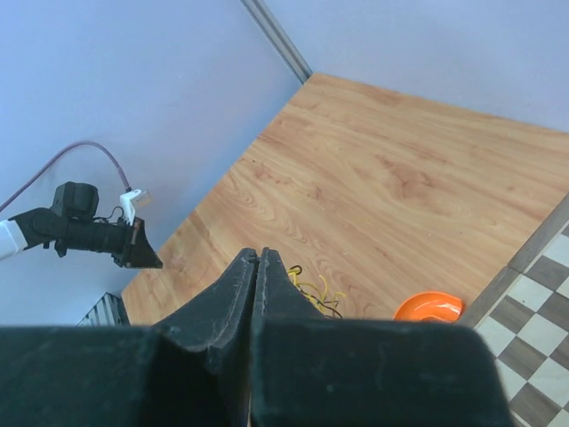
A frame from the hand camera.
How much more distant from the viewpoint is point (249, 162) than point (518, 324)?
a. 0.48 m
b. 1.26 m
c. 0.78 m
a. 0.48 m
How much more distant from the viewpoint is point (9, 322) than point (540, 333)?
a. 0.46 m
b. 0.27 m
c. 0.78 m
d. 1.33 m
a. 0.46 m
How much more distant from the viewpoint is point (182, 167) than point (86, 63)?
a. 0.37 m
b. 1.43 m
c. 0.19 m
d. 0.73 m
c. 0.19 m
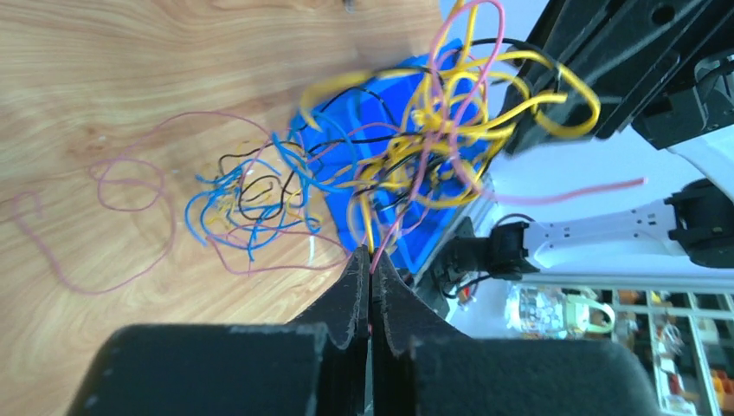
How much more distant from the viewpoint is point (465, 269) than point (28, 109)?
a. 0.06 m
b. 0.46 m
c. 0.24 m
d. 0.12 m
b. 0.46 m
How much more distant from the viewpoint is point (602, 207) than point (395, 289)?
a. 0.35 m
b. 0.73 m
b. 0.73 m
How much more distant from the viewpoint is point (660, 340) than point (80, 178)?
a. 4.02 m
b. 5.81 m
a. 4.02 m
